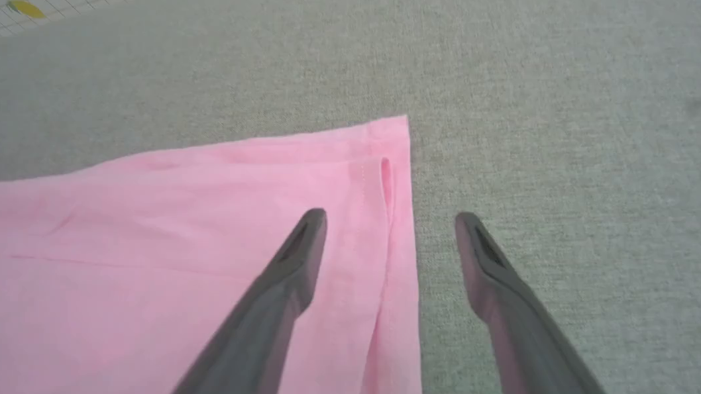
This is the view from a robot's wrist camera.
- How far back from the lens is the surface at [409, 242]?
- Close to 13.4 centimeters.
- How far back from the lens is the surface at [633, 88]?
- Close to 13.9 centimeters.
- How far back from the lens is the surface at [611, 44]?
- Close to 15.2 centimeters.
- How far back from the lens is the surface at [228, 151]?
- Close to 17.6 centimeters.
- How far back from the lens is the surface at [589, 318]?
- Close to 10.8 centimeters.
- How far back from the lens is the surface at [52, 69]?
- Close to 26.9 centimeters.
